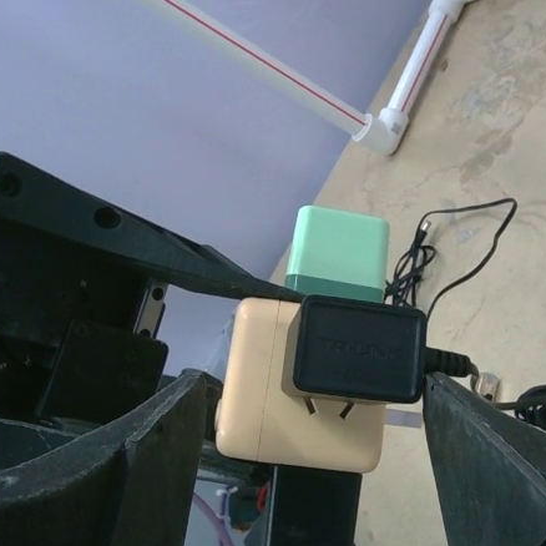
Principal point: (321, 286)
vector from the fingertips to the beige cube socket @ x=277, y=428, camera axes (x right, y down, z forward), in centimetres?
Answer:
-1.3, 2.1, 3.1
